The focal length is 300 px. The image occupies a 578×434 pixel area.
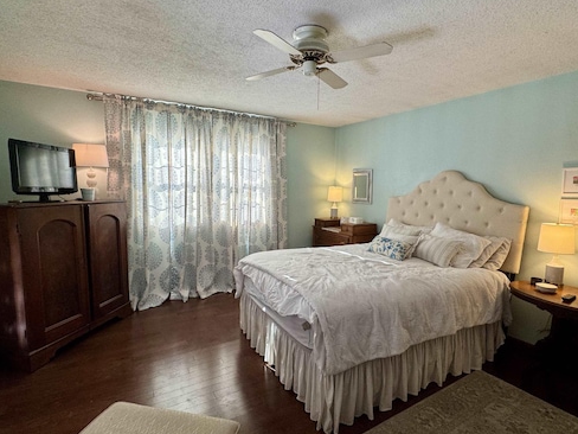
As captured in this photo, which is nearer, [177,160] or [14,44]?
[14,44]

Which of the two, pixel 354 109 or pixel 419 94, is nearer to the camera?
pixel 419 94

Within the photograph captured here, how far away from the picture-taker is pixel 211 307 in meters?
3.58

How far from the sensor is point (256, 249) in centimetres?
433

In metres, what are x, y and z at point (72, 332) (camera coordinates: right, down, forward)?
(-1.85, 0.99, 2.61)

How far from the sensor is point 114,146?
337 centimetres

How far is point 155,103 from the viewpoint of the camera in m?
3.54

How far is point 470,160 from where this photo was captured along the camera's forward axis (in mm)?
3104

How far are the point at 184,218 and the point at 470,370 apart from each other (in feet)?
10.9

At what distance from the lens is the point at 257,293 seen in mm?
2492

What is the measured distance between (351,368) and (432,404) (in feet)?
2.38

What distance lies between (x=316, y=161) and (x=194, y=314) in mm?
2870

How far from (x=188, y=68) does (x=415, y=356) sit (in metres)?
2.81

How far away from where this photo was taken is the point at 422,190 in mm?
3520

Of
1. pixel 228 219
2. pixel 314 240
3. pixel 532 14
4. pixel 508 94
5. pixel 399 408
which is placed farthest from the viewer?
pixel 314 240

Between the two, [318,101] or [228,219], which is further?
[228,219]

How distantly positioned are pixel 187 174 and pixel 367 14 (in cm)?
274

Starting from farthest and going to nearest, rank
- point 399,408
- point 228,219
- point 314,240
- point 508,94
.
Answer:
1. point 314,240
2. point 228,219
3. point 508,94
4. point 399,408

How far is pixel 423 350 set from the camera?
6.77 feet

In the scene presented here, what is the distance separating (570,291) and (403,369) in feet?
4.95

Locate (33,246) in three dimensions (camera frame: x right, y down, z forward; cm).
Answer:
(-192, 22, 231)

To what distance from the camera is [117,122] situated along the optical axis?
3.37m

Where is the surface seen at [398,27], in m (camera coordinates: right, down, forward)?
(0.68, -1.16, 1.83)
